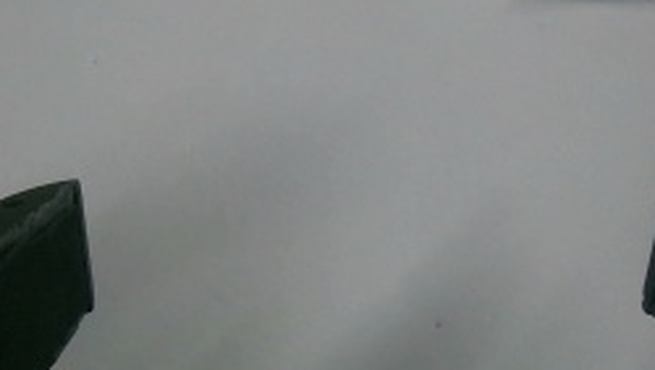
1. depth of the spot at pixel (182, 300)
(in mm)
approx. 137 mm
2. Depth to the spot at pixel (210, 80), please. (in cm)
approx. 17.7 cm
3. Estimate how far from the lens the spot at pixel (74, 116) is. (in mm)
approx. 161 mm
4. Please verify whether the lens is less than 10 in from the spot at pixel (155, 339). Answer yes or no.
yes
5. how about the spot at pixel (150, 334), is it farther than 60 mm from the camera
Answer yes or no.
yes
